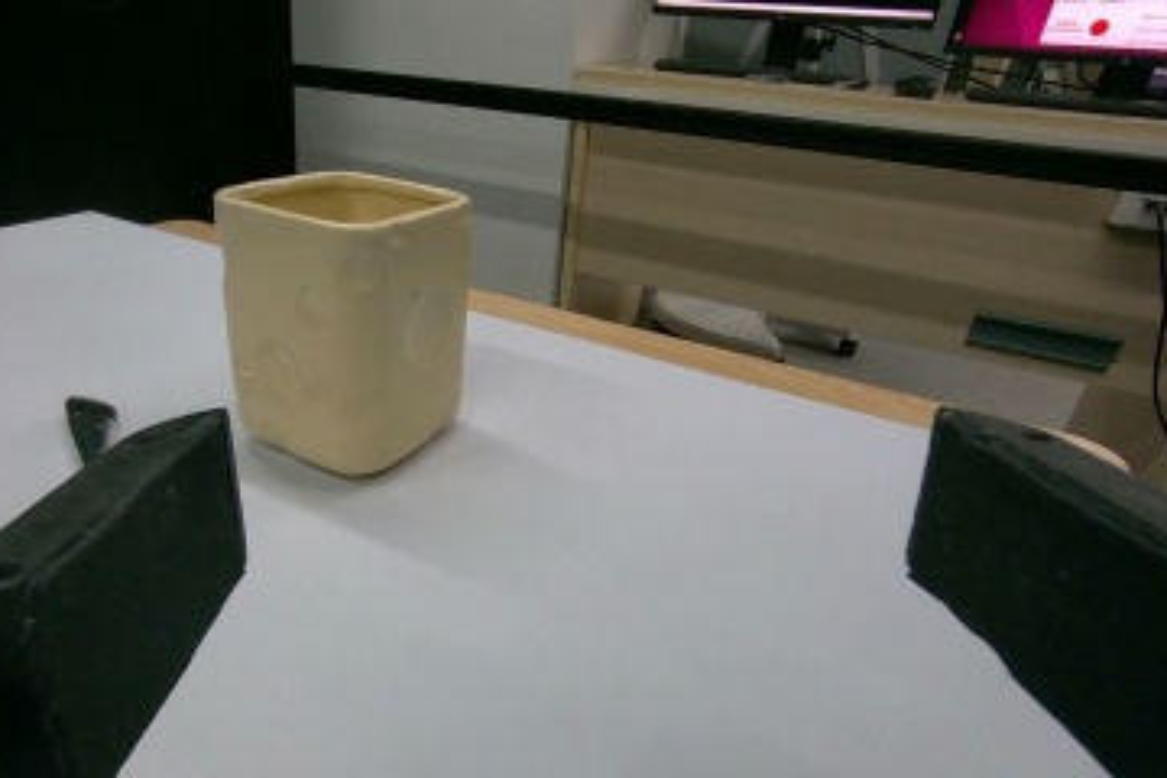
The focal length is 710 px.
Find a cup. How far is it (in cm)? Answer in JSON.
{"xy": [345, 316], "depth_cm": 25.3}
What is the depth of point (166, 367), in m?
0.376
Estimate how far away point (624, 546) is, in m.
0.266
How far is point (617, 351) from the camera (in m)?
0.436
